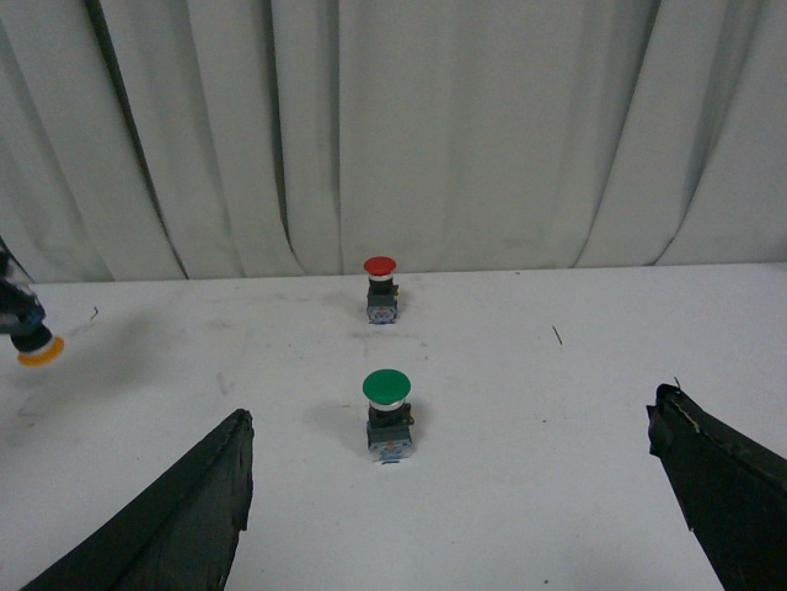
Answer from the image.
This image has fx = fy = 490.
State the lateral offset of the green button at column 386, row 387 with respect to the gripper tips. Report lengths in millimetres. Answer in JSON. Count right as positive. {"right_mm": -15}
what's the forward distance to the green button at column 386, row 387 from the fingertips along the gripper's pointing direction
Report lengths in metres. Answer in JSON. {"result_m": 0.229}
